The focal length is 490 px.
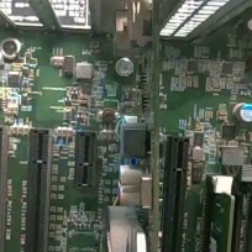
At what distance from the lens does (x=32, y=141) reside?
219 millimetres

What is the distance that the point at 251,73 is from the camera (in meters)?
0.224

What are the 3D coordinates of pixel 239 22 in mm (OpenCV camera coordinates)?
(50, -45, 218)

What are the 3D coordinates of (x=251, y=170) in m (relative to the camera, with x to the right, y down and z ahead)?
(0.054, 0.020, 0.212)

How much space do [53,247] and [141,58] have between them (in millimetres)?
95

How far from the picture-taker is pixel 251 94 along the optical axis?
0.736 feet

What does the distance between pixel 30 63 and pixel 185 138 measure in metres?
0.078

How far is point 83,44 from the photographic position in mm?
220

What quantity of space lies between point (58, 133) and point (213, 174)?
0.073 metres

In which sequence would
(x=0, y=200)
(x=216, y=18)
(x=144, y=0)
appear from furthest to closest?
(x=0, y=200) → (x=216, y=18) → (x=144, y=0)

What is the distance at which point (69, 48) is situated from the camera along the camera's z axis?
0.722 ft

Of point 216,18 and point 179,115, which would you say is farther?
point 179,115

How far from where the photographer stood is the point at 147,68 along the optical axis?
21.8 cm

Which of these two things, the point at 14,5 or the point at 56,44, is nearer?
the point at 14,5

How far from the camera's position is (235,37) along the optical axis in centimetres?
22.2

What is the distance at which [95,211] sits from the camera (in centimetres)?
22.3

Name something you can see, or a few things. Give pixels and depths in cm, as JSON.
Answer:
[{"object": "green motherboard", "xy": [83, 122], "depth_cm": 22.1}, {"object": "upright memory sticks", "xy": [221, 248], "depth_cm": 21.3}]

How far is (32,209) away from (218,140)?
0.297 ft
